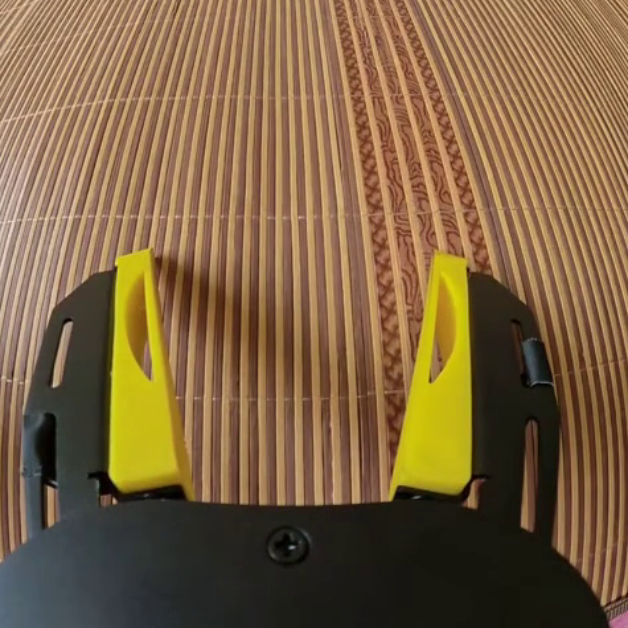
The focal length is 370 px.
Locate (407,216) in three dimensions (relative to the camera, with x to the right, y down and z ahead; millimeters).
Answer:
(39, -39, 147)

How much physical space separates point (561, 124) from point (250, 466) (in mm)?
230

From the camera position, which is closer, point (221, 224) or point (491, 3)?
point (221, 224)

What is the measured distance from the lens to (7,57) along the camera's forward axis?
16.4 centimetres

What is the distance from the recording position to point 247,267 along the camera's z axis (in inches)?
5.44

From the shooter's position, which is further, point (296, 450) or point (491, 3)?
point (491, 3)

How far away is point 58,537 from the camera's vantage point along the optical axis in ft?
0.15

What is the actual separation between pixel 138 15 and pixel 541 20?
11.71 inches

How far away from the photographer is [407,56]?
0.567ft

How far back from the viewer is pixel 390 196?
0.15 metres

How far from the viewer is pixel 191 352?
0.13 metres

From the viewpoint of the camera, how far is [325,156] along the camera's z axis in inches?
5.97

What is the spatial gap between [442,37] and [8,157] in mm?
262

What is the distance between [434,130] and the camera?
0.524ft

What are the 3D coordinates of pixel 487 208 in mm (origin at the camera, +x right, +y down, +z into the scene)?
(77, -44, 151)

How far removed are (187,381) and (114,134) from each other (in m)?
0.12

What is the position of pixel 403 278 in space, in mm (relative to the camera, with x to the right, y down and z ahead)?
(35, -13, 142)

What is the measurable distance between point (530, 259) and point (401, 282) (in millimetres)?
62

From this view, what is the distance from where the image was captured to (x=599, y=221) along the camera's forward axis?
15.4 cm

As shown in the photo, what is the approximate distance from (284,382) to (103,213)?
104 mm

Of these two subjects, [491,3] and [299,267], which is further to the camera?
[491,3]
